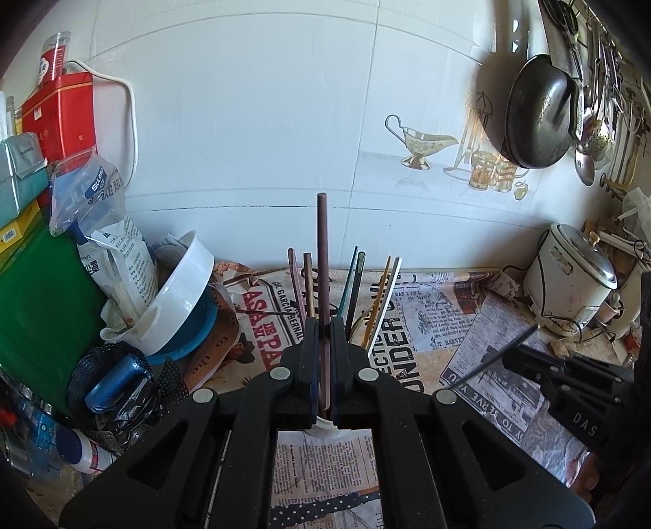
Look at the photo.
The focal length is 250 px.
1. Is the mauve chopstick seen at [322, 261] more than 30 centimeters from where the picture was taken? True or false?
False.
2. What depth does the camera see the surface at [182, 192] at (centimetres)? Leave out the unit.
33.4
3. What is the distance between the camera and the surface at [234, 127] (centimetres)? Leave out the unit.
29.1
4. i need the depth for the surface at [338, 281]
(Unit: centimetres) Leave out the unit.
45.6
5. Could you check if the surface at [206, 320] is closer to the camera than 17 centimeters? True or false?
False.
